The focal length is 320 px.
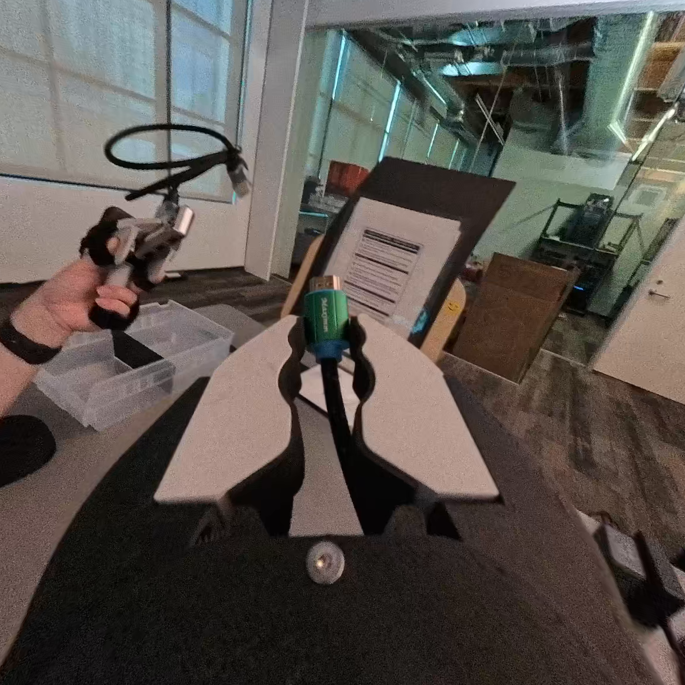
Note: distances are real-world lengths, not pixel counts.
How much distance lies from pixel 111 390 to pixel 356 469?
548 millimetres

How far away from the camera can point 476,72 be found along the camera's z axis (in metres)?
3.79

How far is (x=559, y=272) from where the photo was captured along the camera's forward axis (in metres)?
2.39

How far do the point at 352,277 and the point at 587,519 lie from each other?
0.61 m

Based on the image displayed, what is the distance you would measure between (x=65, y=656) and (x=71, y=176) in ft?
10.64

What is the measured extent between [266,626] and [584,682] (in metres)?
0.04

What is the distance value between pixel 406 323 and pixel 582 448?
219.6cm

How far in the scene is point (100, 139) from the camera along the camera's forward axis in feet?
7.68

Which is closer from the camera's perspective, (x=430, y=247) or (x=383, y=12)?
(x=430, y=247)

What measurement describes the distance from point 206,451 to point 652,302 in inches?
166.95

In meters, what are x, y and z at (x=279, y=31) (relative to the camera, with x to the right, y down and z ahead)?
(-0.591, -2.862, 2.896)

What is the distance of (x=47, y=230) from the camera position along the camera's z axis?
2249 mm

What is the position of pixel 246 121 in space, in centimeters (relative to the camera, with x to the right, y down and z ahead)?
(-96.8, -221.0, 314.2)

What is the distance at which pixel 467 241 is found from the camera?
1.760ft

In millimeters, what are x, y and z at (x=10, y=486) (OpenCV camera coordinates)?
(-427, 185, 398)

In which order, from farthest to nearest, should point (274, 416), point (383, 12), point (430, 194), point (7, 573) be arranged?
point (383, 12) → point (430, 194) → point (7, 573) → point (274, 416)

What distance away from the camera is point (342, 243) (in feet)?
2.12

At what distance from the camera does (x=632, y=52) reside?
9.842ft

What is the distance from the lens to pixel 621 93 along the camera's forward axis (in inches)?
151.45

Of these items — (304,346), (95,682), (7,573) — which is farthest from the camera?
(7,573)

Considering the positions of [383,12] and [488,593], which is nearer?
[488,593]

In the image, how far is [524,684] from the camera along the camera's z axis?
0.04 meters

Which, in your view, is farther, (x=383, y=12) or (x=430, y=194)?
(x=383, y=12)
